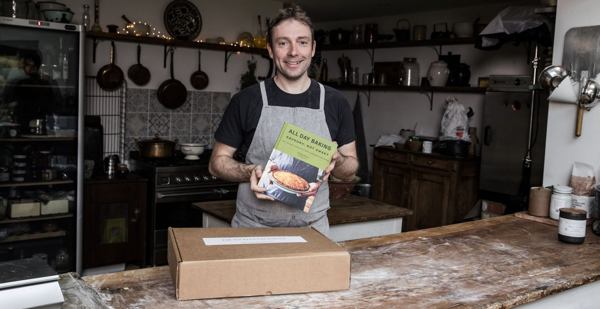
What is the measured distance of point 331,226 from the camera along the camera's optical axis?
2766mm

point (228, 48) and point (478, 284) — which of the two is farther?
point (228, 48)

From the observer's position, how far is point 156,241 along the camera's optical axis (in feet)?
13.8

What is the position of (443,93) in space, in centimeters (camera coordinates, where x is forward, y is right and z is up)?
(557, 159, 67)

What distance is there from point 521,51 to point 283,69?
374cm

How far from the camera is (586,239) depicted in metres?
2.17

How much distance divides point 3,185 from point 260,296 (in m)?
2.89

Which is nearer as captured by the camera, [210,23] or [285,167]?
[285,167]

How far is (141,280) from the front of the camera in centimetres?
143

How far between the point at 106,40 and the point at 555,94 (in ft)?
11.9

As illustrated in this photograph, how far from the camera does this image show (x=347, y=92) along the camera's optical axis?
6.86 meters

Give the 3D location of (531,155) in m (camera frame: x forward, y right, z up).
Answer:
(4.36, 2.00, -0.01)

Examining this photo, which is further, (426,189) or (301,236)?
(426,189)

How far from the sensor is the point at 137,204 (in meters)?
4.14

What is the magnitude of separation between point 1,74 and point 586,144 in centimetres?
357

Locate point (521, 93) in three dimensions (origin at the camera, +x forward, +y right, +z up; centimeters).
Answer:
(441, 193, 54)

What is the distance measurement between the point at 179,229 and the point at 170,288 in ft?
0.55

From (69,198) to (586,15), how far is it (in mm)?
3520

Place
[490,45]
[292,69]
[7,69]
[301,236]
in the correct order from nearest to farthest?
1. [301,236]
2. [292,69]
3. [7,69]
4. [490,45]

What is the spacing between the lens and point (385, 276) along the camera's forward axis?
1.58 meters

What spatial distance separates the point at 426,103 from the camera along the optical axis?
5.78 meters

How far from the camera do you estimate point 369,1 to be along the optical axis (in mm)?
5215

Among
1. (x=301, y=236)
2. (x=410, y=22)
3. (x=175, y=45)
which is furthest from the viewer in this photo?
(x=410, y=22)
